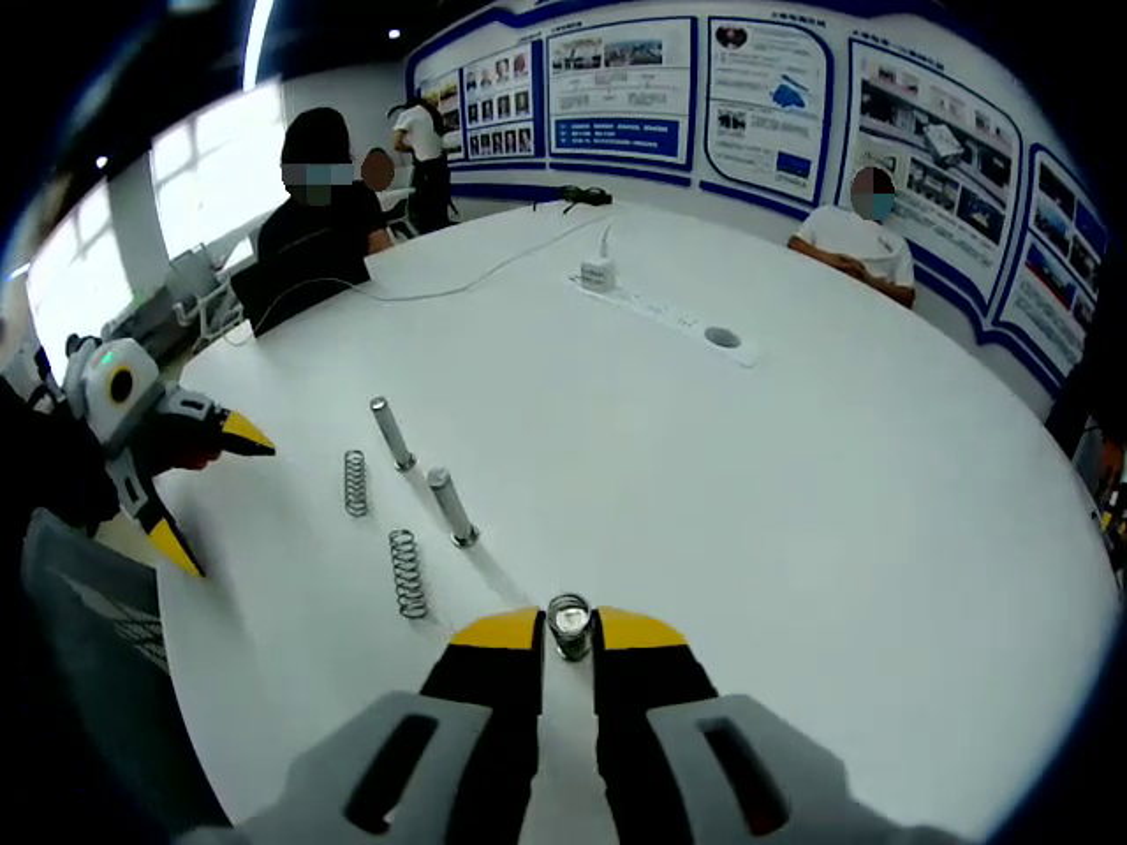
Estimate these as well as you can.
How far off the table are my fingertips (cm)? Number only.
5.7
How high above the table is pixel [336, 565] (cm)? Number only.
0.0
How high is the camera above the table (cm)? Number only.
19.0
